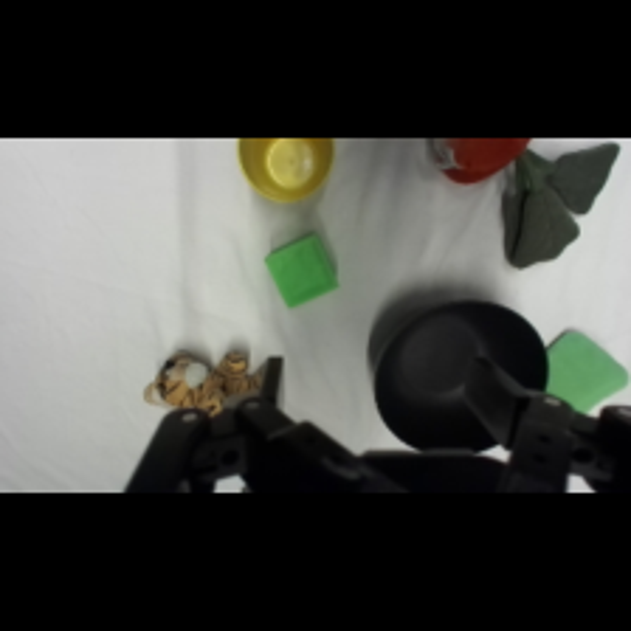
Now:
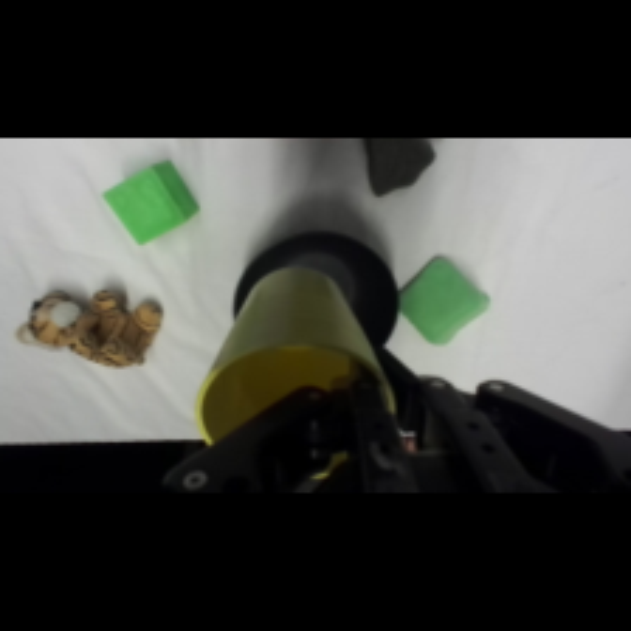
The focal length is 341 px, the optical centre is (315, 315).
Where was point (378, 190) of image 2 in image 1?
[519, 263]
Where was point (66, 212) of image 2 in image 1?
[209, 276]
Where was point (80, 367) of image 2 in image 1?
hidden
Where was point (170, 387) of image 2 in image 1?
hidden
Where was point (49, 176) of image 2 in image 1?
[202, 243]
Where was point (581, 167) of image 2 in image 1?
out of view
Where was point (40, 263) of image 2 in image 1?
[173, 323]
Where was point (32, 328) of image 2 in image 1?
[161, 388]
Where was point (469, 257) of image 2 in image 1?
[602, 331]
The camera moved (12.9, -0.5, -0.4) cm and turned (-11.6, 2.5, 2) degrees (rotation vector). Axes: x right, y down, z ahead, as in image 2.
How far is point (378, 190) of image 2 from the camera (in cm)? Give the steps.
Same point in image 1: (519, 263)
Lens distortion: small
Without the rotation = (519, 263) rotated by (11.6, -2.5, -2) degrees = (507, 184)
Parallax in x = 507 − 378 = 129 px
Pixels from centre = 507 − 315 = 192 px
Depth = (focal length × move right − pixels from centre × move ahead) ÷ parallax = (341 × 12.9 − 192 × (-0.4)) ÷ 129 = (4398.9 − (-76.8)) ÷ 129 = 4475.7 ÷ 129 = 34.7 cm
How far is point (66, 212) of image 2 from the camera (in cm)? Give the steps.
Same point in image 1: (209, 276)
Lens distortion: small
Without the rotation = (209, 276) rotated by (11.6, -2.5, -2) degrees = (185, 207)
Parallax in x = 185 − 66 = 119 px
Pixels from centre = 185 − 315 = -130 px
Depth = (focal length × move right − pixels from centre × move ahead) ÷ parallax = (341 × 12.9 − (-130) × (-0.4)) ÷ 119 = (4398.9 − 52) ÷ 119 = 4346.9 ÷ 119 = 36.5 cm
